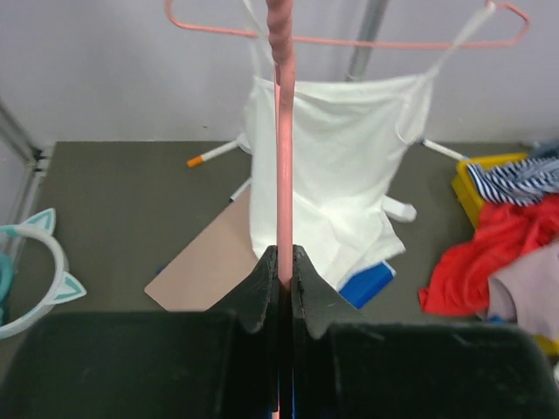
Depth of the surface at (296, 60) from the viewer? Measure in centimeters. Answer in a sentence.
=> The surface at (296, 60) is at a depth of 56 cm.
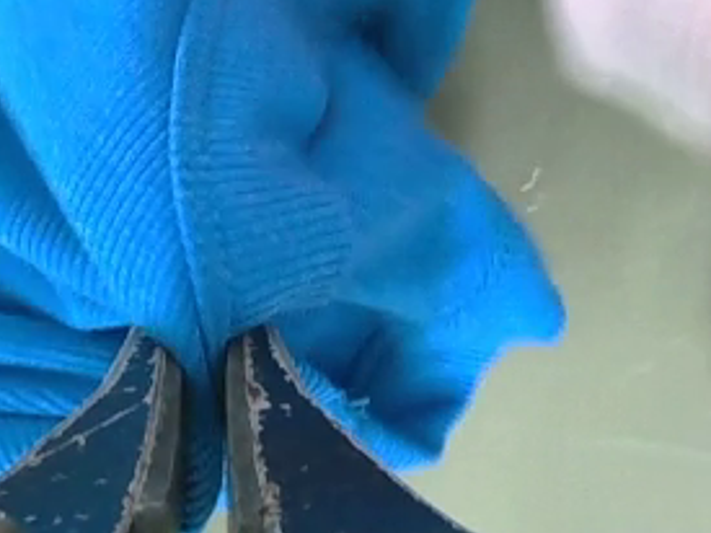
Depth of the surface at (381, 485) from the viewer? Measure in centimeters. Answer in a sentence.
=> The surface at (381, 485) is at a depth of 9 cm.
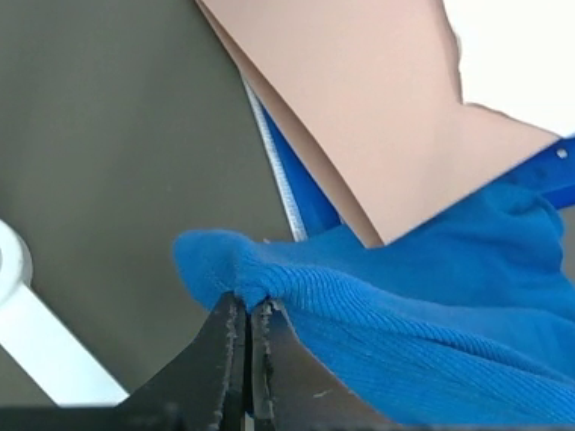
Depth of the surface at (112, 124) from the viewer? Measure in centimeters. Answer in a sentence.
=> The surface at (112, 124) is at a depth of 36 cm.
